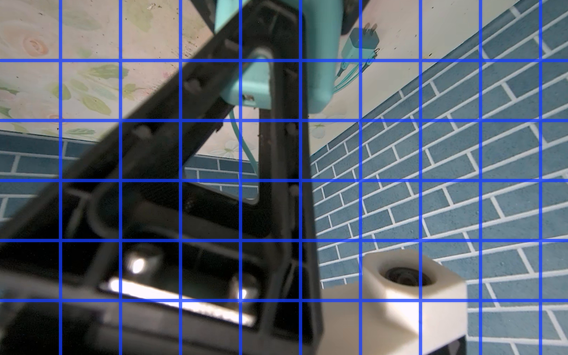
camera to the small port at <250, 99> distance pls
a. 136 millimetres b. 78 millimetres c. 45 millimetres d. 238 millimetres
b. 78 millimetres
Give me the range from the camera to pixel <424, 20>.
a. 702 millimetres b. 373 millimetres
b. 373 millimetres
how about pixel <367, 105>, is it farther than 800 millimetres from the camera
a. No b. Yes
a. No
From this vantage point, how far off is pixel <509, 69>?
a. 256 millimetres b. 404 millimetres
b. 404 millimetres
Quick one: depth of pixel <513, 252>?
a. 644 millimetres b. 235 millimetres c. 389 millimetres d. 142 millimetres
c. 389 millimetres
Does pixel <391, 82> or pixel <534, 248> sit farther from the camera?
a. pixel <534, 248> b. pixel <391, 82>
b. pixel <391, 82>
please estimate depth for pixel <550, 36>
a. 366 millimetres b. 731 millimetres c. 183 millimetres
a. 366 millimetres
